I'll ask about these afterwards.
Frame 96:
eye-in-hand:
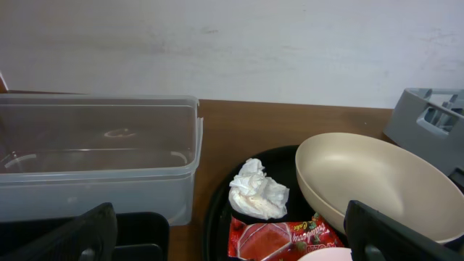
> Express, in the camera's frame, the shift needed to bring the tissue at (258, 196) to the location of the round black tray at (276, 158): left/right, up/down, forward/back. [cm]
right 4.3 cm, up 3.4 cm, forward 11.2 cm
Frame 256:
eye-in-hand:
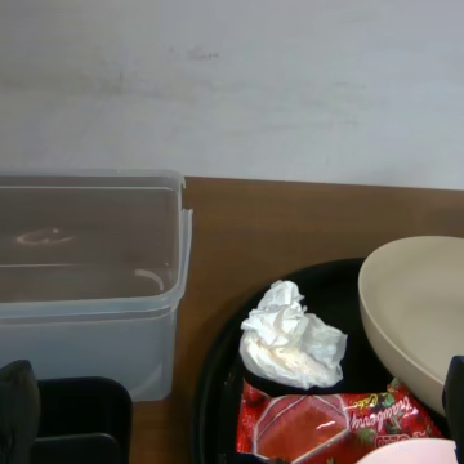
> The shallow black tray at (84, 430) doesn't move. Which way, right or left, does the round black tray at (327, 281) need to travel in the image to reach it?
left
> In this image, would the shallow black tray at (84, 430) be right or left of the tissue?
left
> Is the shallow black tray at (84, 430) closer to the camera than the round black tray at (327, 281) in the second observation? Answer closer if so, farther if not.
closer
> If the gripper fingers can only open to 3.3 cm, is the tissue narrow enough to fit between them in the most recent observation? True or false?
false
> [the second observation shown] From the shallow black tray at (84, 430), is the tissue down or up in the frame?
up
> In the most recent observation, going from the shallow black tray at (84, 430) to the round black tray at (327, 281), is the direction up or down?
up
